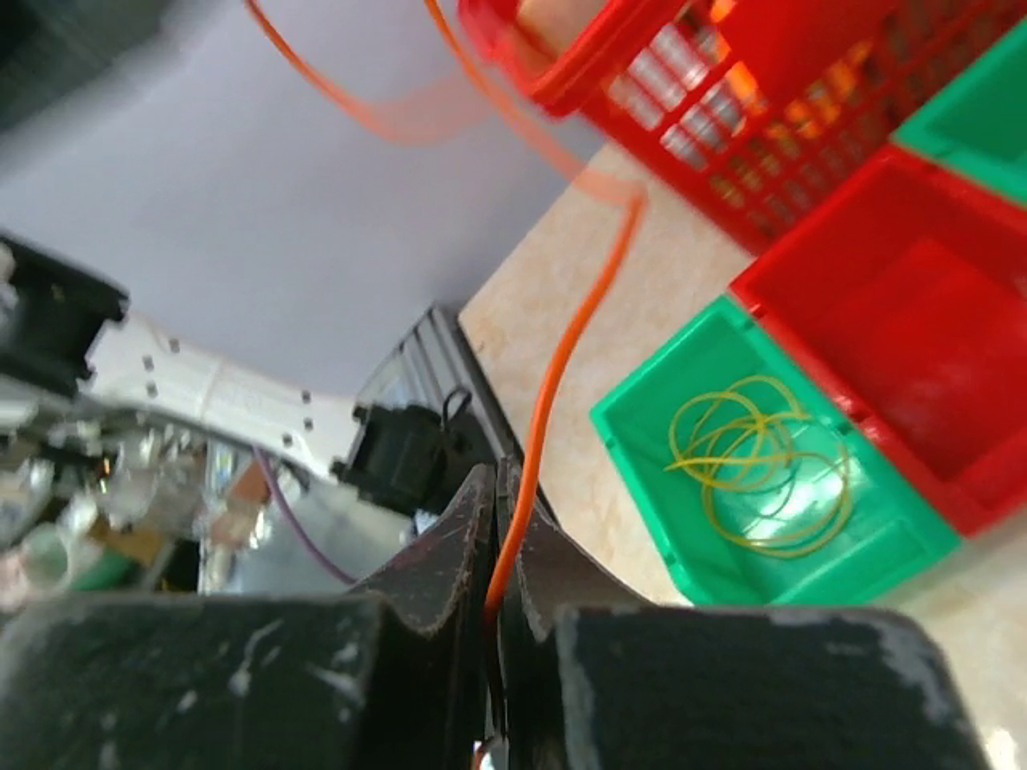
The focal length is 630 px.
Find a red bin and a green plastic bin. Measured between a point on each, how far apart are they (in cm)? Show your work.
Red bin: pixel (755, 103), depth: about 36.9 cm
Green plastic bin: pixel (893, 538), depth: about 30.2 cm
Offset in the image plane: about 24.5 cm
Depth offset = 36.9 - 30.2 = 6.7 cm
Straight-line distance = sqrt(offset in the image plane^2 + depth offset^2) = sqrt(24.5^2 + 6.7^2) = 25.4 cm
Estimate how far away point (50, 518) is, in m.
2.223
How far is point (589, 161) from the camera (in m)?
0.705
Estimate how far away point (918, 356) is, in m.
0.368
